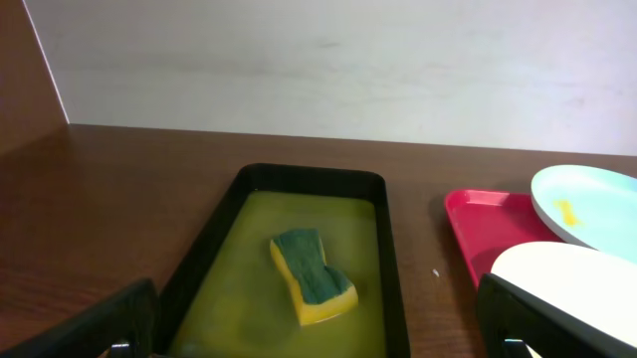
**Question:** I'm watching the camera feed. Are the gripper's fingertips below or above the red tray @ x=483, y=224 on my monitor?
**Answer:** below

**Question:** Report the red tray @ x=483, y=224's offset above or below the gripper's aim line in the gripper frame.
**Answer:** 15.6 centimetres down

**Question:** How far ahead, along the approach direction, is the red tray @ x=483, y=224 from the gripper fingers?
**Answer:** 26.9 centimetres

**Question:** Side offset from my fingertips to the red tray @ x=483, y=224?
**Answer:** 20.6 centimetres to the right

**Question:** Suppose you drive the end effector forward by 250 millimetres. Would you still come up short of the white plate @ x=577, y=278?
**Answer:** no

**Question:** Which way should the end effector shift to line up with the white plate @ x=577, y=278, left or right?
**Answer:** right

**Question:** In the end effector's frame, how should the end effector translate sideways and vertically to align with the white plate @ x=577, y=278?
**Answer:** 26.4 centimetres to the right, 16.2 centimetres down

